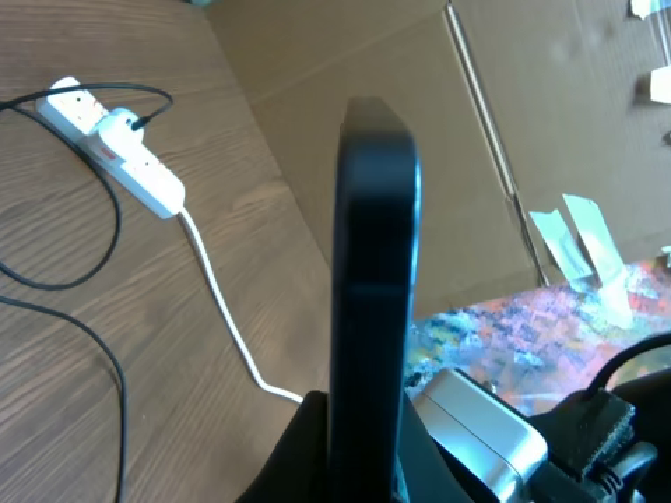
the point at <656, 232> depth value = 88 cm
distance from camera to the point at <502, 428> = 14 cm
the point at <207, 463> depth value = 57 cm
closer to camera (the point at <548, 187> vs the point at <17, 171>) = the point at <17, 171>
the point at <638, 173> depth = 85 cm
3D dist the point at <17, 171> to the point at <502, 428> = 52 cm
